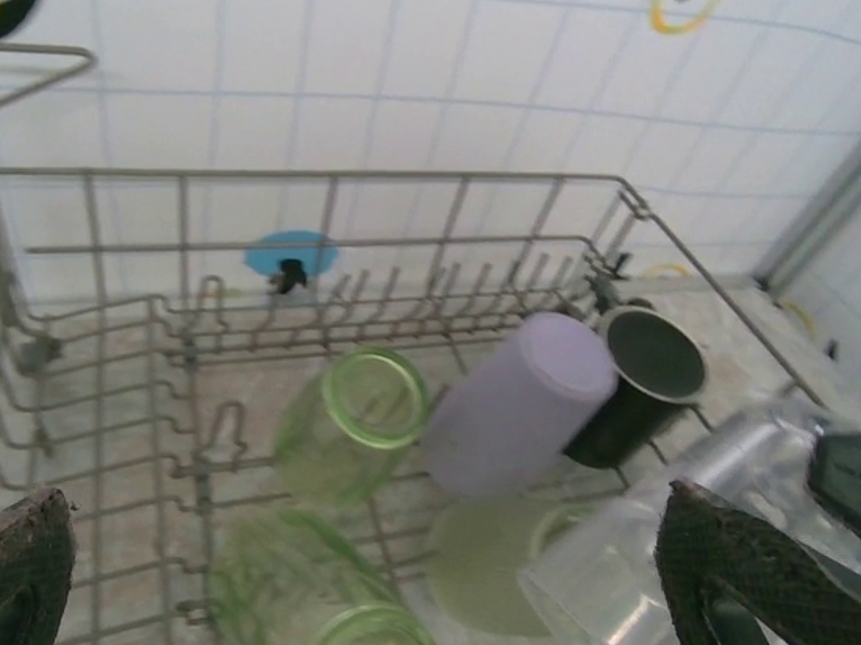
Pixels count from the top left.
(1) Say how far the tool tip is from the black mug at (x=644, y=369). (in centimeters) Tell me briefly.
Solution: Estimated at 35.4 cm.
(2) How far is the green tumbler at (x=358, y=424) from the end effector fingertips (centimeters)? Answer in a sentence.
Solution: The gap is 24.5 cm.
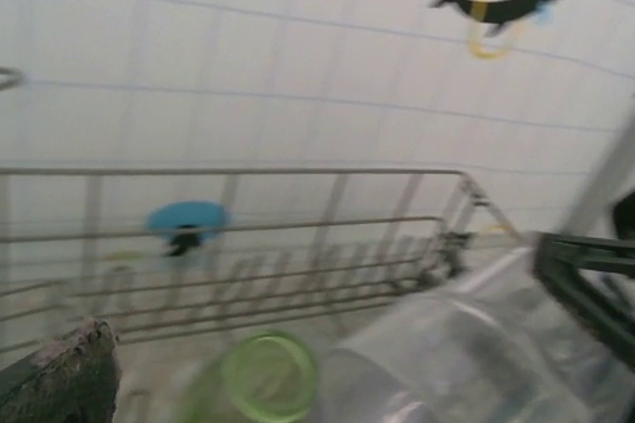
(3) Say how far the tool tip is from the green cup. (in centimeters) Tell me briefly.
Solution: Estimated at 28.6 cm.
